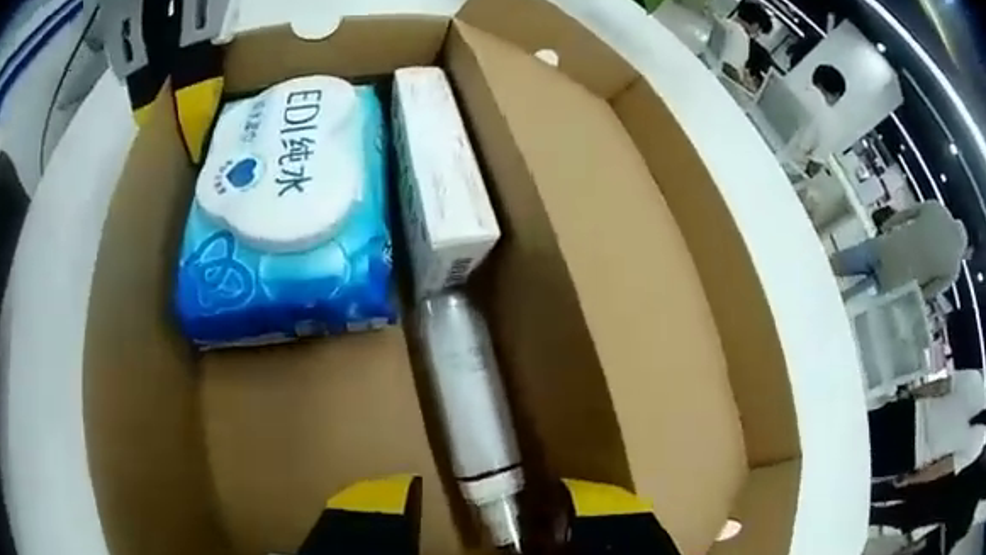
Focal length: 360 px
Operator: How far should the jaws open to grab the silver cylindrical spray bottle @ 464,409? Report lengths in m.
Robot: 0.028 m.
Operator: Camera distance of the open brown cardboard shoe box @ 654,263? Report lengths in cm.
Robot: 15.2 cm.
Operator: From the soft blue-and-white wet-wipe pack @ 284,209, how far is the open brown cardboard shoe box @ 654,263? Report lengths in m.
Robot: 0.159 m.
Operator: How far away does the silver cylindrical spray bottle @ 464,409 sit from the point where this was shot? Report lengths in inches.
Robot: 5.5 in.
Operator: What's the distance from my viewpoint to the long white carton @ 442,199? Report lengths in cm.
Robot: 12.9 cm.
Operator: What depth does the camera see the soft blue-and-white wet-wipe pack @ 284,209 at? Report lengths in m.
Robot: 0.113 m.
